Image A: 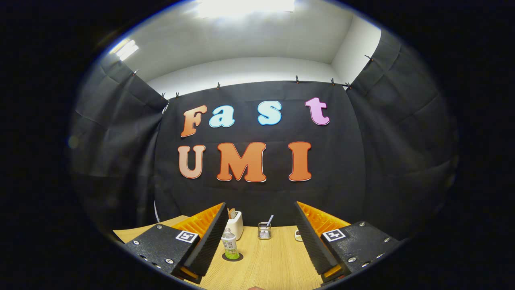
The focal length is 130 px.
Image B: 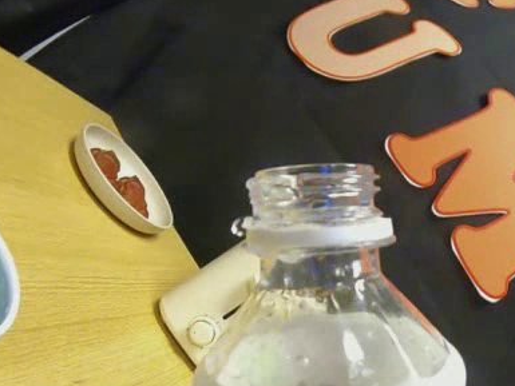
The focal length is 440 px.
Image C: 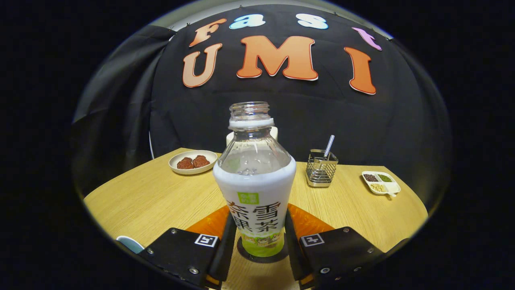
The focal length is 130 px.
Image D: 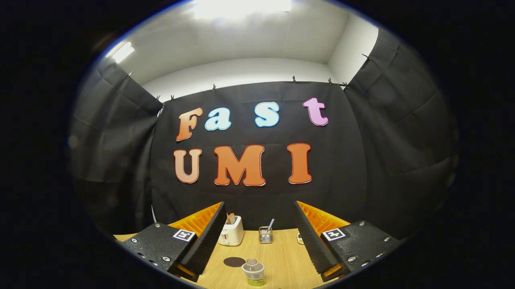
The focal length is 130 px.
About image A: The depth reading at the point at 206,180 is 88.2 centimetres.
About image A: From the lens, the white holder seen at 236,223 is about 55.1 centimetres away.
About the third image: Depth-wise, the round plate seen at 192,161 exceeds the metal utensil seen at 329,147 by 5.7 centimetres.
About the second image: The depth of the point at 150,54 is 91.4 centimetres.
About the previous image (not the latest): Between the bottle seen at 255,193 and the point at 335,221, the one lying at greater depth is the point at 335,221.
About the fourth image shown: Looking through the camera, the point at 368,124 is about 75.0 centimetres away.
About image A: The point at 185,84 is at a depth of 148.5 centimetres.
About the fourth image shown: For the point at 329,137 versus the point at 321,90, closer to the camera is the point at 329,137.
